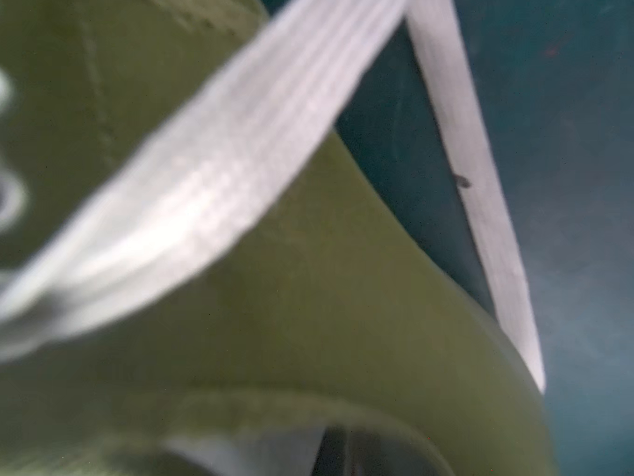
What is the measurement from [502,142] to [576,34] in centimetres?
3.2

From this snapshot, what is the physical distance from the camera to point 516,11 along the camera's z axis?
8.4cm

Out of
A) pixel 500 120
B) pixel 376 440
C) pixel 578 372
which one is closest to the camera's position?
pixel 376 440

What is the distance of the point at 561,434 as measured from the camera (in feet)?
0.432

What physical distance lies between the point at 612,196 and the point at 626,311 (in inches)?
1.74

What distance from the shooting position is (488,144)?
9.5 centimetres

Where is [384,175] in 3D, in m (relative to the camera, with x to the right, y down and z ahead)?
(0.023, -0.020, 0.105)

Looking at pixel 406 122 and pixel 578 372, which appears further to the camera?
pixel 578 372

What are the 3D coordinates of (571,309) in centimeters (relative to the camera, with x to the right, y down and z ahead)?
(9.6, 2.5, 11.1)

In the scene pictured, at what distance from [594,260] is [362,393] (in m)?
0.095

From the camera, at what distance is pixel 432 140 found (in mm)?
99

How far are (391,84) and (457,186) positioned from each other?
0.038 meters

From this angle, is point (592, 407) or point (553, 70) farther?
point (592, 407)

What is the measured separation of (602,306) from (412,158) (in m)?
0.089

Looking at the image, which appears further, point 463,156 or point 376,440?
point 463,156

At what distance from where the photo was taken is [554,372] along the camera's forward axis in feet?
0.398

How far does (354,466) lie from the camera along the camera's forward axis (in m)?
0.068

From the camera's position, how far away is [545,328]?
0.115 meters

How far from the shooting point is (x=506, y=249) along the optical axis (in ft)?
0.349

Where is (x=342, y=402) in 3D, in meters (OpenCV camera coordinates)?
(0.006, 0.037, 0.075)

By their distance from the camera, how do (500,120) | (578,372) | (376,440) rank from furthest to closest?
1. (578,372)
2. (500,120)
3. (376,440)

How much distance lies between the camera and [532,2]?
0.270 feet

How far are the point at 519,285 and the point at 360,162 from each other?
2.84 inches
